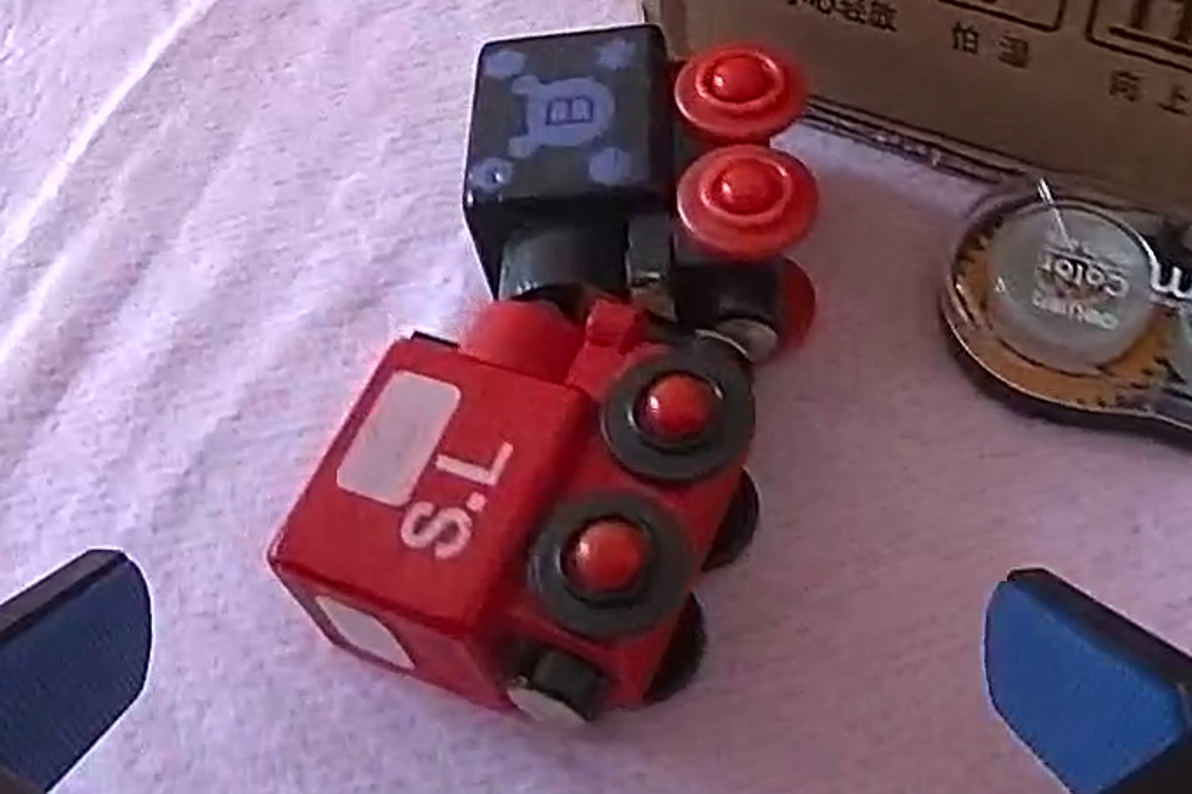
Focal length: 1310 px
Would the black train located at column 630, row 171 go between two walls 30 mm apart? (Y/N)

N

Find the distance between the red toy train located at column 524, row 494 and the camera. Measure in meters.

Depth: 0.153 m.

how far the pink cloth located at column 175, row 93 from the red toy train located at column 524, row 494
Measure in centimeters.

They're about 13.1 cm apart.

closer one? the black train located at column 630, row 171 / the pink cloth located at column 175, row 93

Closer: the black train

